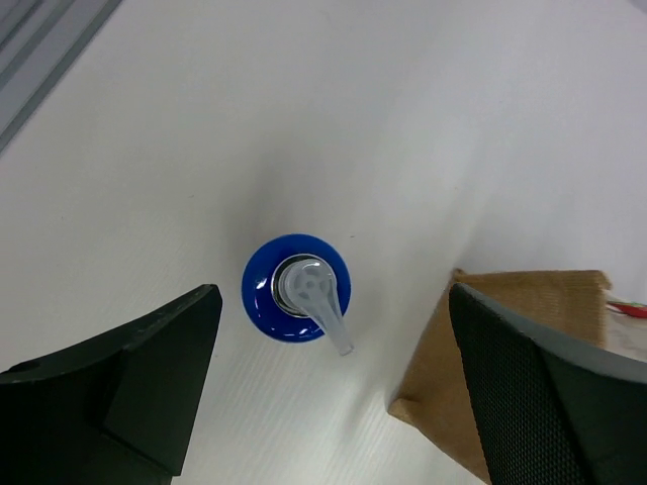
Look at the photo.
| the surface at [320, 146] depth | 35.1 centimeters. |
| the surface at [538, 33] depth | 41.1 centimeters. |
| the surface at [312, 183] depth | 34.5 centimeters. |
| the surface at [399, 239] depth | 35.4 centimeters. |
| the surface at [170, 167] depth | 32.4 centimeters. |
| the surface at [559, 291] depth | 23.1 centimeters. |
| d(the surface at [170, 167], the surface at [559, 291]) | 29.7 centimeters. |
| estimated depth of the surface at [598, 91] | 41.7 centimeters. |
